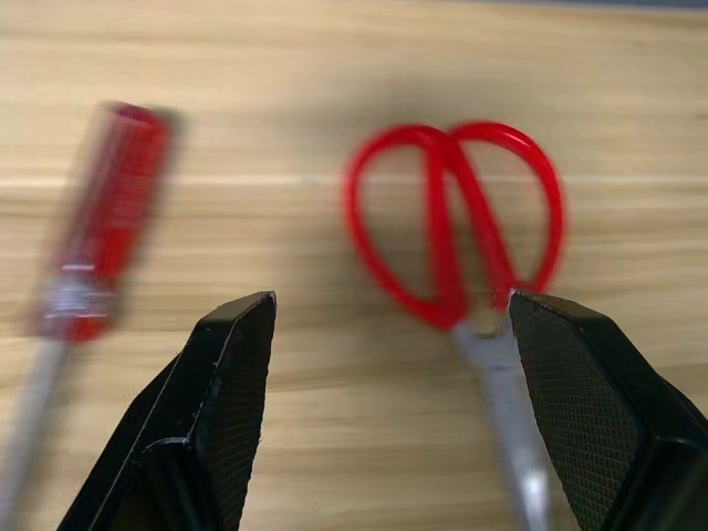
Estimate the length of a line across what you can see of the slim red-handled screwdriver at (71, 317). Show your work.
Physical size ≈ 2.1 cm
Opposite edges: (39, 307), (104, 329)
Apparent size = √((104 - 39)² + (329 - 307)²) = 69 px
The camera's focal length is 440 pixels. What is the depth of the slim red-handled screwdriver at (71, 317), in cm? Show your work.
Distance = focal length · physical size / apparent size = 440 · 2.1 / 69 = 13.4 cm
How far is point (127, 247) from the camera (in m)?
0.154
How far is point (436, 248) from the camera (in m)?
0.163
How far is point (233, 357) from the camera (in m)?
0.073
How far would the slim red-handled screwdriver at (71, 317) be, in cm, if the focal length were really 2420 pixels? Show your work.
Distance = focal length · physical size / apparent size = 2420 · 2.1 / 69 = 73.7 cm
